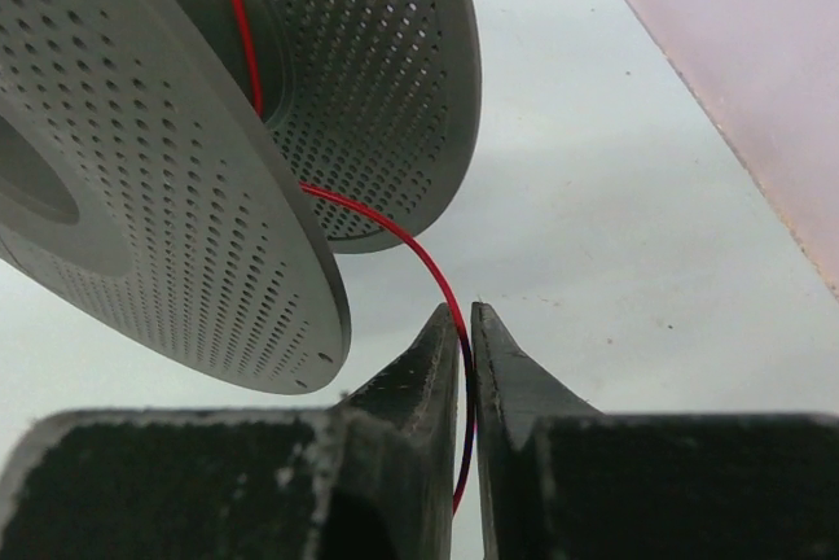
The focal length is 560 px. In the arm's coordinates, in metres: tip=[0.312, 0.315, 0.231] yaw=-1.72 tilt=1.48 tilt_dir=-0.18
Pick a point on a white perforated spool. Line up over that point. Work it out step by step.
White perforated spool: pixel (181, 249)
Going straight down, the gripper lands at: (362, 479)
Error right in the image ~ -0.067 m
Error up in the image ~ -0.007 m, after correcting for the viewing angle (in raw pixels, the point is above the landing spot)
Image right, in the arm's axes = (cos(yaw), sin(yaw)) = (cos(-1.72), sin(-1.72)) = (-0.149, -0.989)
Image up, in the arm's axes = (-sin(yaw), cos(yaw)) = (0.989, -0.149)
Move = error right * image right + error up * image up = -0.067 * (-0.149, -0.989) + (-0.007) * (0.989, -0.149) = (0.003, 0.067) m
Target = tip + move = (0.312, 0.315) + (0.003, 0.067) = (0.315, 0.382) m
Distance to move = sqrt(0.003**2 + 0.067**2) = 0.067 m
Lined up before moving (within 0.02 m)? 0.067 >= 0.02, so no
